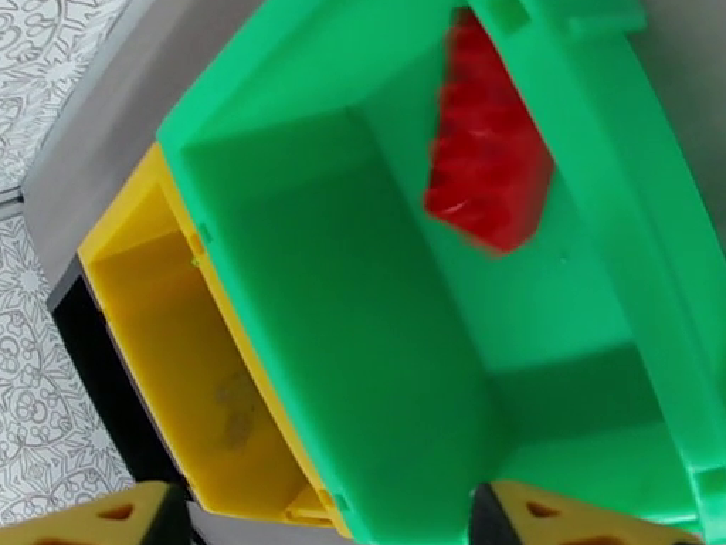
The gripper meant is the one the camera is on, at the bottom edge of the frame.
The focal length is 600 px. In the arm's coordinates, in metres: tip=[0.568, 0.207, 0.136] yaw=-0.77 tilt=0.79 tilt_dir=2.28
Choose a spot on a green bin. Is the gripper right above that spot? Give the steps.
Green bin: at (345, 349)
Going straight down, the gripper lands at: (622, 266)
Error right in the picture ≈ -0.060 m
Error up in the picture ≈ -0.026 m
Picture right, in the arm's axes = (cos(yaw), sin(yaw)) = (cos(-0.77), sin(-0.77)) = (0.718, -0.696)
Picture up, in the arm's axes = (-sin(yaw), cos(yaw)) = (0.696, 0.718)
Move = error right × picture right + error up × picture up = -0.060 × (0.718, -0.696) + (-0.026) × (0.696, 0.718) = (-0.061, 0.023) m
Target = tip + move = (0.568, 0.207) + (-0.061, 0.023) = (0.507, 0.230) m
Distance to move = √((-0.061)² + 0.023²) = 0.065 m
Lined up (within 0.02 m)? 0.065 ≥ 0.02, so no
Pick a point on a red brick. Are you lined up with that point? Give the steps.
Red brick: at (485, 152)
Going straight down, the gripper lands at: (622, 266)
Error right in the picture ≈ -0.036 m
Error up in the picture ≈ 0.033 m
Picture right, in the arm's axes = (cos(yaw), sin(yaw)) = (cos(-0.77), sin(-0.77)) = (0.718, -0.696)
Picture up, in the arm's axes = (-sin(yaw), cos(yaw)) = (0.696, 0.718)
Move = error right × picture right + error up × picture up = -0.036 × (0.718, -0.696) + 0.033 × (0.696, 0.718) = (-0.003, 0.049) m
Target = tip + move = (0.568, 0.207) + (-0.003, 0.049) = (0.565, 0.256) m
Distance to move = √((-0.003)² + 0.049²) = 0.049 m
Lined up (within 0.02 m)? 0.049 ≥ 0.02, so no
